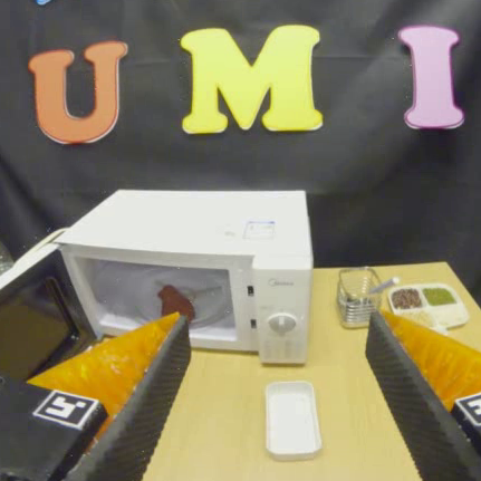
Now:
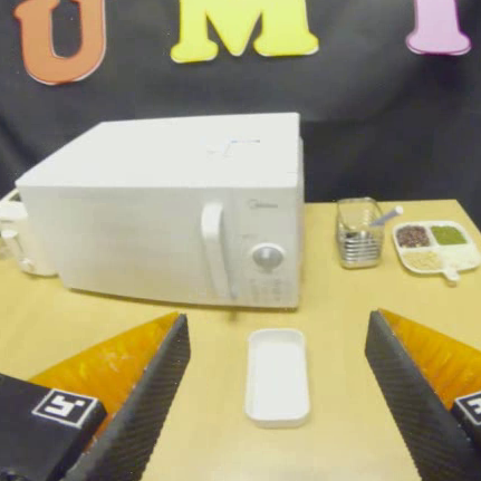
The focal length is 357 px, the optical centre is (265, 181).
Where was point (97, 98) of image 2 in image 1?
[109, 161]
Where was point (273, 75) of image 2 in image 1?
[279, 149]
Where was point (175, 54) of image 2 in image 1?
[187, 124]
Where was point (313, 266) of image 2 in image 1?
[318, 327]
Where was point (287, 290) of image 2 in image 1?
[297, 349]
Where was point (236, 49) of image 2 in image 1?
[244, 123]
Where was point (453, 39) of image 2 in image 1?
[448, 113]
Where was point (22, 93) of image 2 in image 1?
[35, 148]
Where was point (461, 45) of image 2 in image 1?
[455, 118]
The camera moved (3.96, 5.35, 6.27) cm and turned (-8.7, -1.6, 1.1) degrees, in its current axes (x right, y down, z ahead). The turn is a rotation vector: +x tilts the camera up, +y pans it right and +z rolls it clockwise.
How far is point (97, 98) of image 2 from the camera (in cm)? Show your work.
In image 1: (109, 161)
Lens distortion: too large to triangulate
Depth ≈ 86.7 cm
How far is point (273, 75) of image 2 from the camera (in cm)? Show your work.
In image 1: (279, 149)
Lens distortion: too large to triangulate
Depth ≈ 83.8 cm
